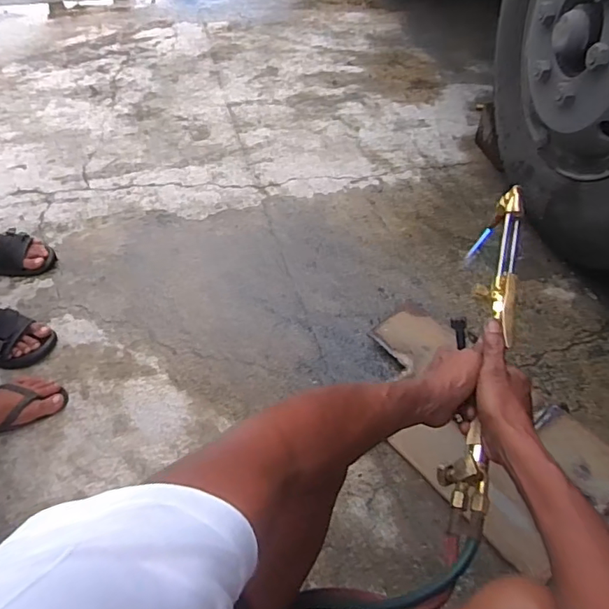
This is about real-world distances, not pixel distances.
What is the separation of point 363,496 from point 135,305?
2.109ft

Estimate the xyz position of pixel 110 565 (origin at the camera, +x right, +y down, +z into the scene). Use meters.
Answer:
(-0.072, 0.097, 0.189)

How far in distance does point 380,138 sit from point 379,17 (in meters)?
1.02

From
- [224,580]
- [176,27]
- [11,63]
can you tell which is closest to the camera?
[224,580]

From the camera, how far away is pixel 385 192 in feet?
4.48

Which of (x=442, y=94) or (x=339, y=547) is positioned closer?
(x=339, y=547)

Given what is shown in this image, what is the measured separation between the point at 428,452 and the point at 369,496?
0.12 meters

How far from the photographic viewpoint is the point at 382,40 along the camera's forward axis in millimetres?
2044

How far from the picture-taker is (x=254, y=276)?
3.844 ft

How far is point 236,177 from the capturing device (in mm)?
1444

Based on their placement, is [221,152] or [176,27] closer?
[221,152]

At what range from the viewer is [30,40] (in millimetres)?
2127

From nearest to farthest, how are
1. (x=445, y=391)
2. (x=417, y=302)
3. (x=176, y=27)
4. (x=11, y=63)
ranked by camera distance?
(x=445, y=391)
(x=417, y=302)
(x=11, y=63)
(x=176, y=27)

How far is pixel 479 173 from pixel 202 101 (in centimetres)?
97.4

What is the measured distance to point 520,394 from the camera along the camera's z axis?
0.53 meters

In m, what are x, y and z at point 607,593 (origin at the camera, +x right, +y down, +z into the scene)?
(0.217, 0.207, 0.368)

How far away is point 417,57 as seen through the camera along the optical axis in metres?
1.92

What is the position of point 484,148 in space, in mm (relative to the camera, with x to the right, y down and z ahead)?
(519, -449, 1456)

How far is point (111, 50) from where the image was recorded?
2073 millimetres

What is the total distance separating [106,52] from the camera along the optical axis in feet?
6.74

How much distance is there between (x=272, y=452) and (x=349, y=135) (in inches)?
55.12

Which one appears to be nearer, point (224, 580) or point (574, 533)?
point (224, 580)

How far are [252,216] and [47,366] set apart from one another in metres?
0.61
